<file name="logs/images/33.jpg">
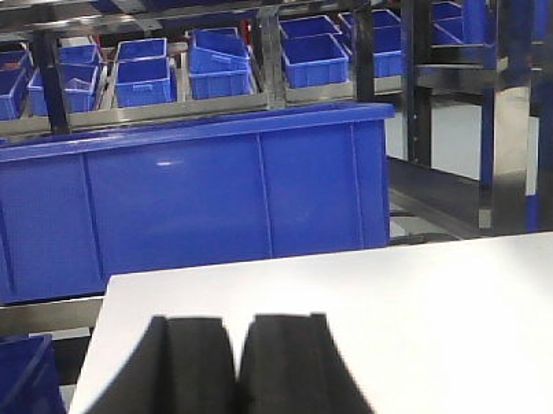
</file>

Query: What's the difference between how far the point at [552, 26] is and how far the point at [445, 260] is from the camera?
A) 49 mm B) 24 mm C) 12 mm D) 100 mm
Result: D
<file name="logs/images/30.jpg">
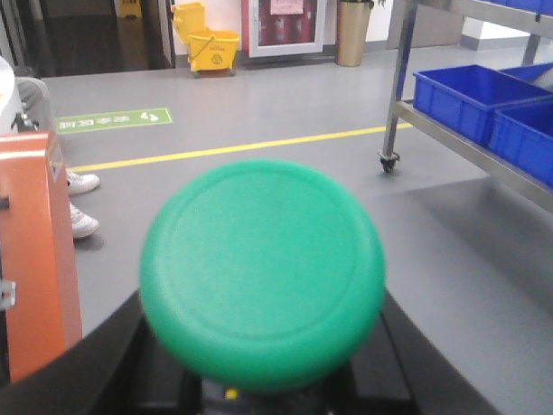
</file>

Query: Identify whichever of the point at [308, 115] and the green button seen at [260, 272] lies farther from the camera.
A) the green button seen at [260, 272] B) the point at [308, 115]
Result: B
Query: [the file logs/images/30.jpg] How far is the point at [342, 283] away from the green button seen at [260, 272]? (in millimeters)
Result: 14 mm
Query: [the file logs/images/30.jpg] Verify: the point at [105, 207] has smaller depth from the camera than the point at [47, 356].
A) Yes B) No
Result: B
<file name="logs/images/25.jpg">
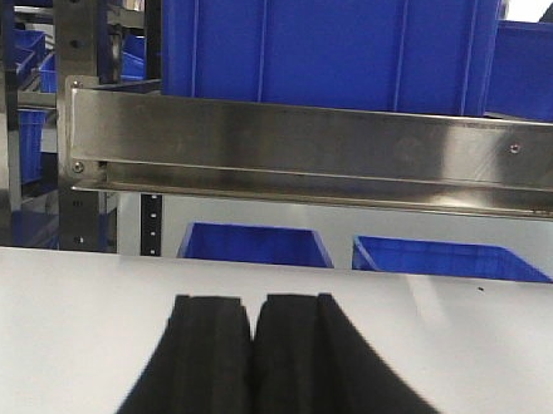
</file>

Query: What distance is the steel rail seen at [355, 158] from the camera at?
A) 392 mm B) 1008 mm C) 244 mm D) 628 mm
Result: D
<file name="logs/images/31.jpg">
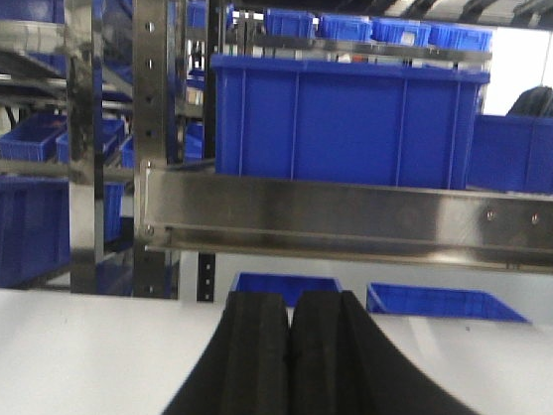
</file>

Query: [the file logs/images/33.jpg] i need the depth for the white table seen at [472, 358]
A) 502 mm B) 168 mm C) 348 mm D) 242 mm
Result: A
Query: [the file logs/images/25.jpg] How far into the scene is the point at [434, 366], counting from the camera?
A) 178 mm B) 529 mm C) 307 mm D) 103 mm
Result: B
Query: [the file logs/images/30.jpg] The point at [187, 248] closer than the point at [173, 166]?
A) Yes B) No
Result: A
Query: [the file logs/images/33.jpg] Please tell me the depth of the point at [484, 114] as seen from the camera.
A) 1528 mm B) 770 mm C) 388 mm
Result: B
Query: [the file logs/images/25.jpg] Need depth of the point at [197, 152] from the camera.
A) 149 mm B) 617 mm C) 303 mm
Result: B
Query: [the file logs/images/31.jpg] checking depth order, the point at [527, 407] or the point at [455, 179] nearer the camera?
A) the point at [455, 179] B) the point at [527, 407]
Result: B
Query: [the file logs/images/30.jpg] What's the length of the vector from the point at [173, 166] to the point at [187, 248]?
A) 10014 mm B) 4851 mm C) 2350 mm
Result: C
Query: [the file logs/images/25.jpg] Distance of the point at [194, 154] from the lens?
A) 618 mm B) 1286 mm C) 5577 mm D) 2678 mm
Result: A
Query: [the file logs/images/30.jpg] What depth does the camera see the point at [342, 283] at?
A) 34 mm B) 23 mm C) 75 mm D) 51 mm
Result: C
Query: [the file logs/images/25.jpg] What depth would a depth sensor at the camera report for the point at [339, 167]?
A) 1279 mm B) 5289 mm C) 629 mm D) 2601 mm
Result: C
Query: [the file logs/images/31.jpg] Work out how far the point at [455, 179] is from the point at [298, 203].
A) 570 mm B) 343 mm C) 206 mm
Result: C
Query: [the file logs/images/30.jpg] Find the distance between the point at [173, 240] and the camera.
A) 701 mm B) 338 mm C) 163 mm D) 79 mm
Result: D
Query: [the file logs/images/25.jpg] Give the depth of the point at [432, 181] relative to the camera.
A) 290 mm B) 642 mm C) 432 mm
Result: B
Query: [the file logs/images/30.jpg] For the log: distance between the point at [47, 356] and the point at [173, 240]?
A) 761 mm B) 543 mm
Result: A
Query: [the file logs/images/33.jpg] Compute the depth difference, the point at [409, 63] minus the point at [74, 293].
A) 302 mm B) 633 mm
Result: B
